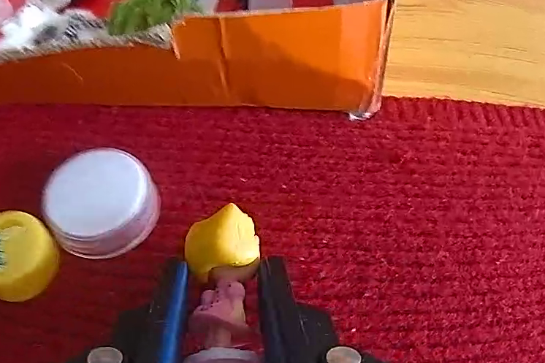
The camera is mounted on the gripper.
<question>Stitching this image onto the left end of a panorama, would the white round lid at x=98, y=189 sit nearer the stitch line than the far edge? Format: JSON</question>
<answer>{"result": "no"}</answer>
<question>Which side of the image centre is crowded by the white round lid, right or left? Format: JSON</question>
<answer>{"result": "left"}</answer>
